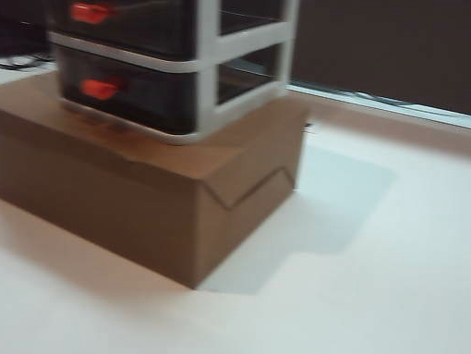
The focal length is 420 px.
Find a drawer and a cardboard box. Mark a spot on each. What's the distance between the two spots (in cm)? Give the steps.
Drawer: at (156, 99), depth ~ 28.0 cm
Cardboard box: at (170, 207), depth ~ 27.3 cm
Gap in the image plane ~ 7.3 cm
Depth gap = 28.0 - 27.3 = 0.7 cm
Total distance = sqrt(gap in the image plane**2 + depth gap**2) = sqrt(7.3**2 + 0.7**2) = 7.3 cm
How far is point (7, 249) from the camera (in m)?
0.321
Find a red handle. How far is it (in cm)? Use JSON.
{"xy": [90, 13], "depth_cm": 26.7}
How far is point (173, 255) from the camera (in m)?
0.294
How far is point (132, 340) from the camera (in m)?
0.261
